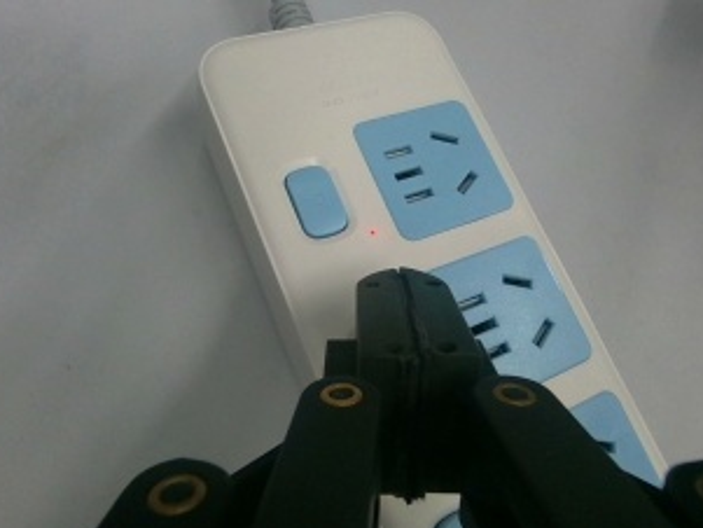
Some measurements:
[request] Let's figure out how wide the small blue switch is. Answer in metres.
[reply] 0.011 m
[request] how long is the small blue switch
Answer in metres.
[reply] 0.018 m
